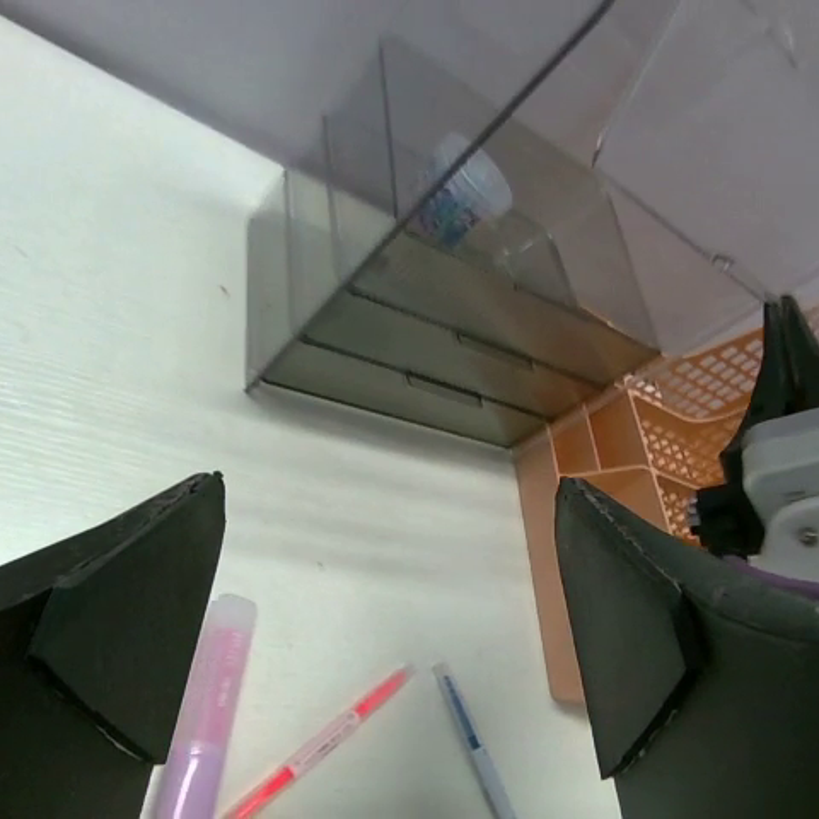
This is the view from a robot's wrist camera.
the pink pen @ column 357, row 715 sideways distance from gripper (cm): 2.3 to the left
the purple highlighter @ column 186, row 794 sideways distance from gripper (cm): 8.9 to the left
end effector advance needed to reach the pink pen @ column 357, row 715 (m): 0.021
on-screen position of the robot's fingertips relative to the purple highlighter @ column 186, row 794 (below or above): above
